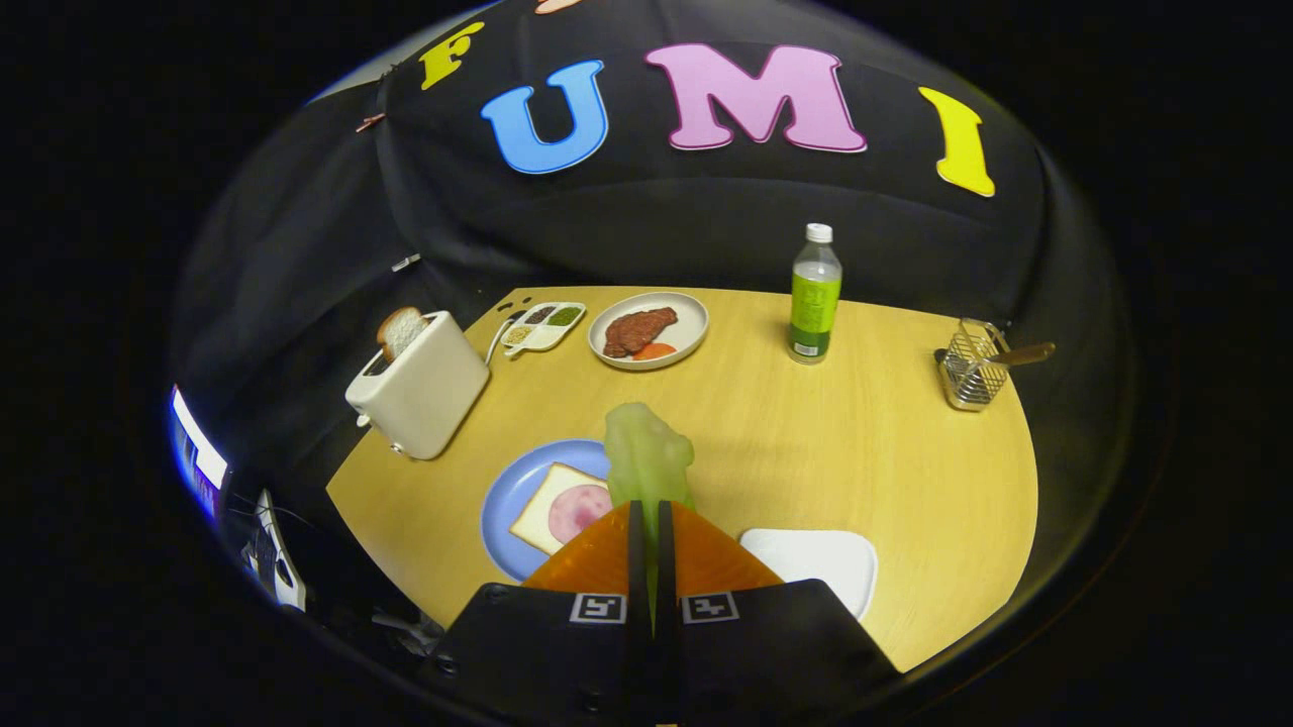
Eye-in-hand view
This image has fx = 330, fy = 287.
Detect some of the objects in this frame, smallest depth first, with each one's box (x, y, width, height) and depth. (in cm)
- white bread slice: [509, 462, 98, 93]; 30.0 cm
- pink ham slice: [549, 485, 63, 59]; 31.0 cm
- blue plate: [481, 439, 129, 144]; 33.7 cm
- green plastic bottle: [788, 223, 54, 142]; 33.7 cm
- white bread slice: [377, 306, 52, 58]; 37.4 cm
- white toaster: [345, 311, 145, 148]; 37.5 cm
- brown steak: [603, 307, 75, 50]; 52.0 cm
- white round plate: [588, 292, 121, 79]; 54.1 cm

